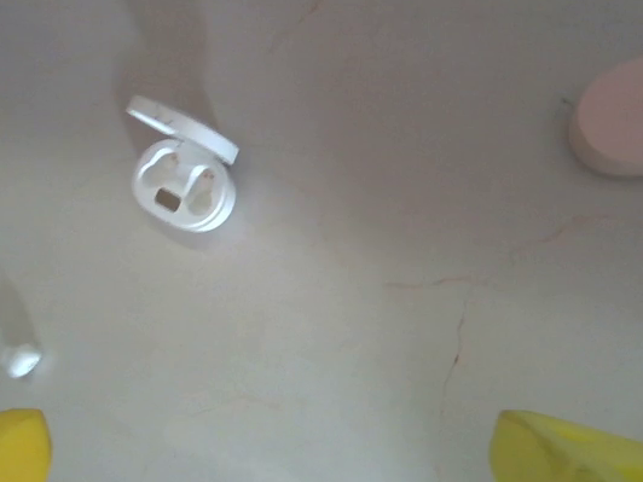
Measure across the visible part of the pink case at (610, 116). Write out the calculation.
Physical size ~ 3.9 cm
Opposite edges: (610, 70), (610, 175)
Size in pixels = 175 - 70 = 105 px
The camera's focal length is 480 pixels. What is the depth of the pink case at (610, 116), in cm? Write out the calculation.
Distance from the camera = focal length * physical size / size in pixels = 480 * 3.9 / 105 = 17.8 cm
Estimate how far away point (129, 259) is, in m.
0.272
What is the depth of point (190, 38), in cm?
27.2
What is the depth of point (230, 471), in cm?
23.6
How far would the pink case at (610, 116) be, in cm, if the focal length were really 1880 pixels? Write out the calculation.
Distance from the camera = focal length * physical size / size in pixels = 1880 * 3.9 / 105 = 69.8 cm
